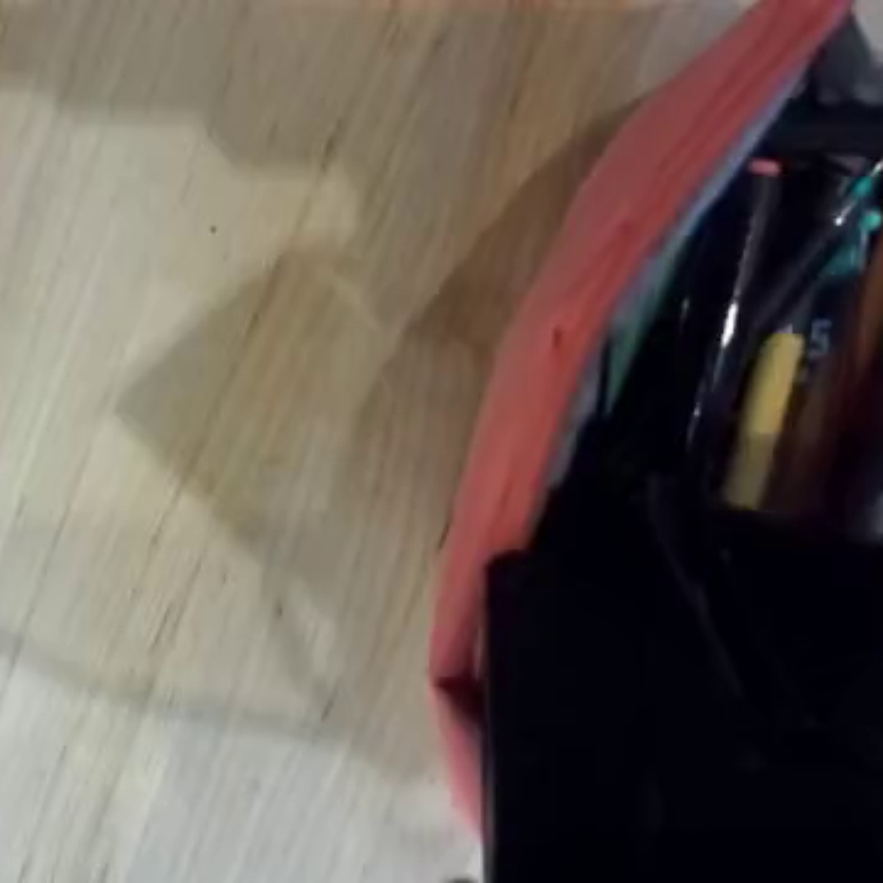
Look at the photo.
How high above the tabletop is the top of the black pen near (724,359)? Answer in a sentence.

The top of the black pen near (724,359) is 48 mm above the tabletop.

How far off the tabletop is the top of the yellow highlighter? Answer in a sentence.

Measured up from the tabletop, the highest point of the yellow highlighter is at 48 mm.

